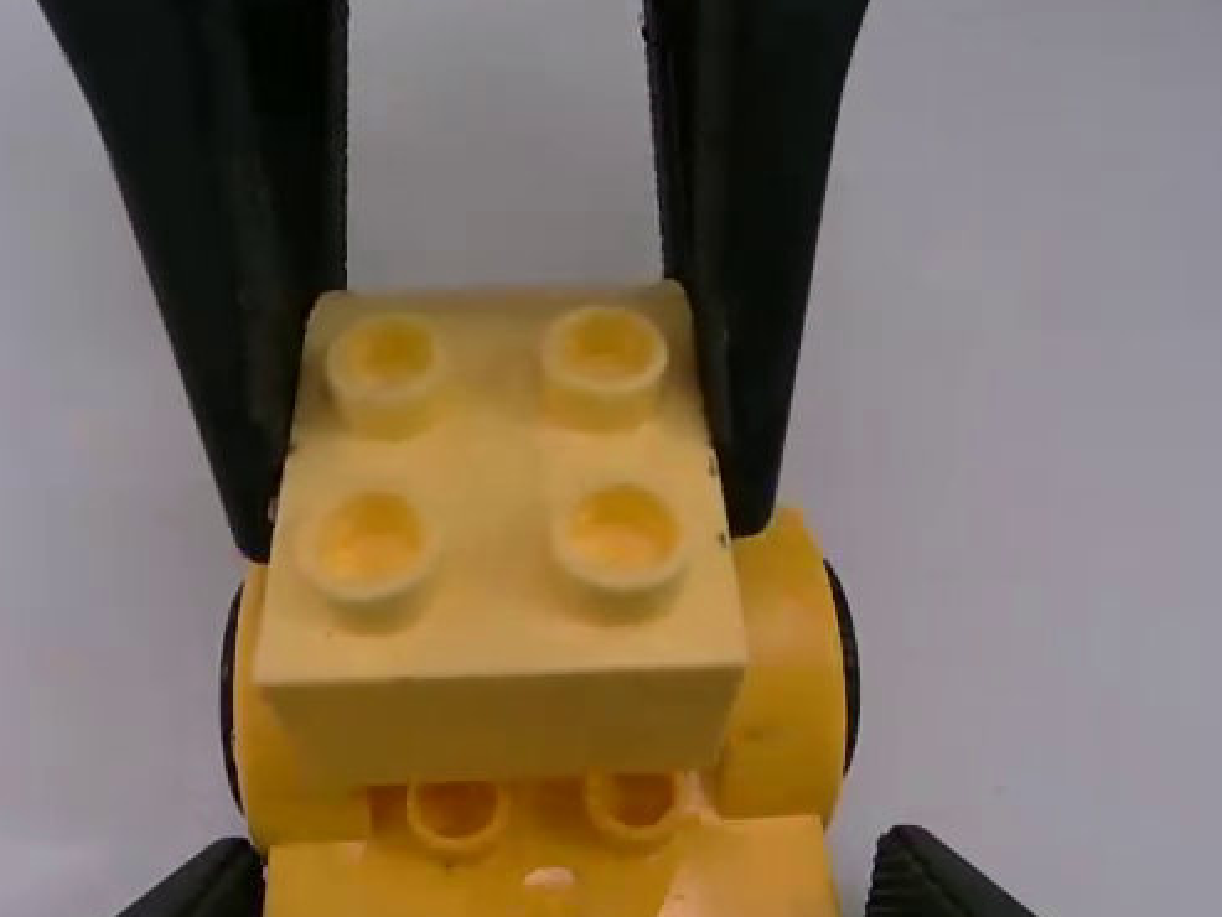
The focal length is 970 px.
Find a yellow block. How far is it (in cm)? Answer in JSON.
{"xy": [509, 653], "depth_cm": 6.3}
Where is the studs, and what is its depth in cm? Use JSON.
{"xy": [454, 816], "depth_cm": 8.3}
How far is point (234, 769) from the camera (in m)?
0.09
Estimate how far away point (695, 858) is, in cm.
8.3
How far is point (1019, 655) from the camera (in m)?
0.12
